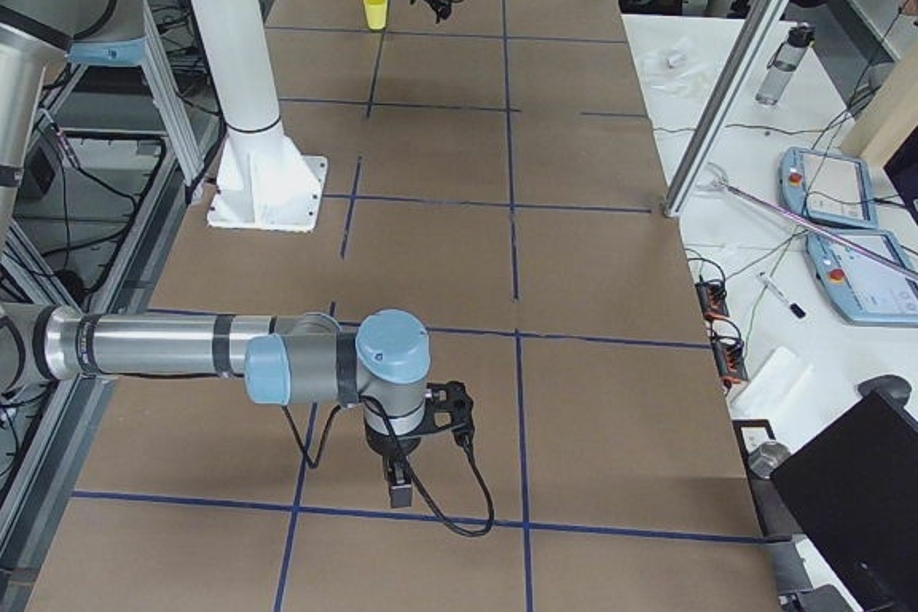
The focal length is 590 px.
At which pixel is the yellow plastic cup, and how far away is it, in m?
(376, 3), 1.924 m
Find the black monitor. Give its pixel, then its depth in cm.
(851, 486), 82.6 cm
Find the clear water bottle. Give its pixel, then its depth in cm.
(788, 54), 180.8 cm
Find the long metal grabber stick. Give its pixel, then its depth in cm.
(716, 177), 168.9 cm
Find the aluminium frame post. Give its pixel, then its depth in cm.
(765, 23), 104.6 cm
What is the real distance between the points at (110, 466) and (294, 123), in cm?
105.0
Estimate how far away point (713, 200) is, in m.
1.631
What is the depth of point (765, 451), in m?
1.098
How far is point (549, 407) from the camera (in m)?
1.141
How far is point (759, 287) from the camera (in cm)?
144.9
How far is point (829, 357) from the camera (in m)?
1.331
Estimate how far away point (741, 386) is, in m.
1.272
